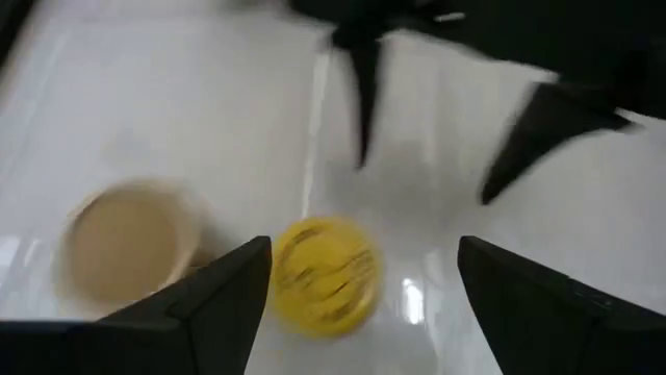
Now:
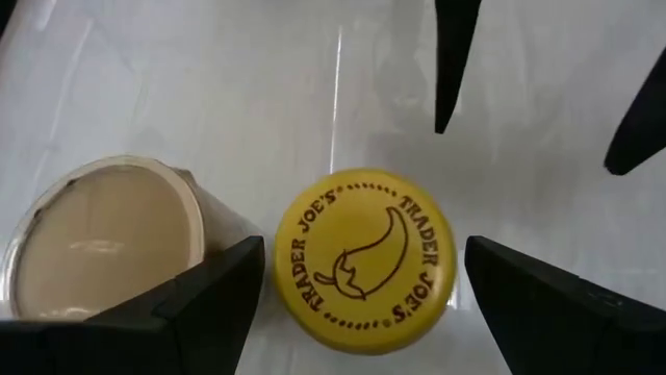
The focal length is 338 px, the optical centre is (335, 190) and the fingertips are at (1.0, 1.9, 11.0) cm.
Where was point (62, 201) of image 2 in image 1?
[89, 213]
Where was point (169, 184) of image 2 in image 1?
[162, 208]
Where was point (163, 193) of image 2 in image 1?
[159, 215]
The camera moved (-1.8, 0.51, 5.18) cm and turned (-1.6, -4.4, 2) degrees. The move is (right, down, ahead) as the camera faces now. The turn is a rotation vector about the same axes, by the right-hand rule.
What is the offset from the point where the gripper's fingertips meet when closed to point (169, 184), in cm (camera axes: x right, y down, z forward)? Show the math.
Match in image 1: (162, 208)
Lens distortion: small, but the point shifts too little to triangulate reliably
Depth by eye: about 9.0 cm
Right of the camera = (x - centre x) * depth / focal length = (169 - 335) * 9.0 / 338 = -4.4 cm
Down from the camera = (y - centre y) * depth / focal length = (184 - 190) * 9.0 / 338 = -0.2 cm
Offset = (right, down, depth) - fingertips = (-4.4, -0.2, 9.0) - (1.0, 1.9, 11.0) = (-5.4, -2.1, -2.0) cm
Is that point where the fingertips would close? no
